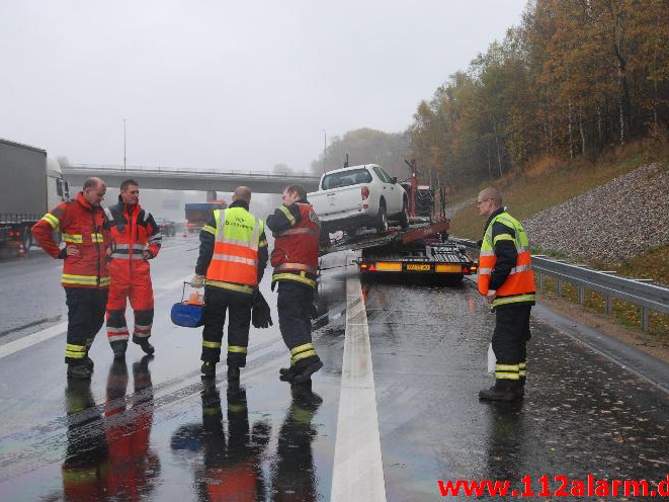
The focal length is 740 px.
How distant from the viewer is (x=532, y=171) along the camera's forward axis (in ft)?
161

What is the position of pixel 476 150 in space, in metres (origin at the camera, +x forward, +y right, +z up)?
(64.77, 12.36, 8.79)

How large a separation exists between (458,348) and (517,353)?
217cm

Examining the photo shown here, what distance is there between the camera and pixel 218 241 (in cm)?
649

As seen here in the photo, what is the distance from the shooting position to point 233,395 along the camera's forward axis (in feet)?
19.0

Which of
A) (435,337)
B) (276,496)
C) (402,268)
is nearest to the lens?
(276,496)

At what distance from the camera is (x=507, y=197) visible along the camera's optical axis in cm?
4834

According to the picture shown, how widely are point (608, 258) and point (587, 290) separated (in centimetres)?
529

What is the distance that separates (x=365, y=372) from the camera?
21.8ft

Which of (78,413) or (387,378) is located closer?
(78,413)

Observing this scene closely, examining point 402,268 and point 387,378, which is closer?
point 387,378

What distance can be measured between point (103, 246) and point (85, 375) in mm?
1270

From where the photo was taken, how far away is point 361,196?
15.9m

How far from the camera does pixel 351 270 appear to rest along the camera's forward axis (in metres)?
18.7

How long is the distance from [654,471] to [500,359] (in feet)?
5.94

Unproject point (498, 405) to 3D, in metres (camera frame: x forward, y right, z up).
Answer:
(5.66, 1.25, -1.18)

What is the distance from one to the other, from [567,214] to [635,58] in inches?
452

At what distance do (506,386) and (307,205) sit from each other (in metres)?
2.33

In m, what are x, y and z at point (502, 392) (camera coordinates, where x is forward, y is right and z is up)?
(5.79, 1.31, -1.10)

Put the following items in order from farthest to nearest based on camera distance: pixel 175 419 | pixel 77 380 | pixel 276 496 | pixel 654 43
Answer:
pixel 654 43
pixel 77 380
pixel 175 419
pixel 276 496

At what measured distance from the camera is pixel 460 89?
259 feet

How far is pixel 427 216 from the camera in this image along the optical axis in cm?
2267

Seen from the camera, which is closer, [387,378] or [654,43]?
[387,378]
